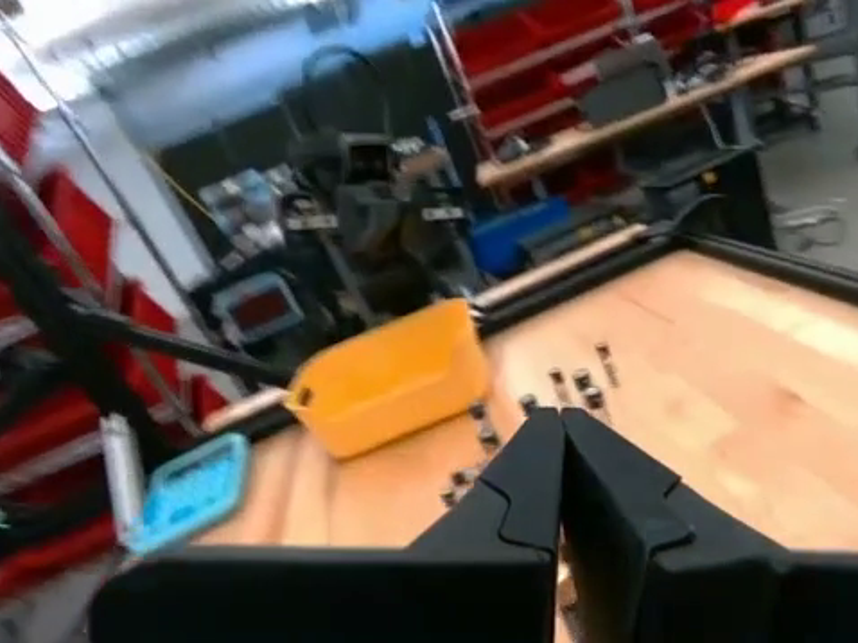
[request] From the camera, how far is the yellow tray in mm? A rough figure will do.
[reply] 550mm
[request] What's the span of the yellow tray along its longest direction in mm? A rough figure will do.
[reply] 188mm
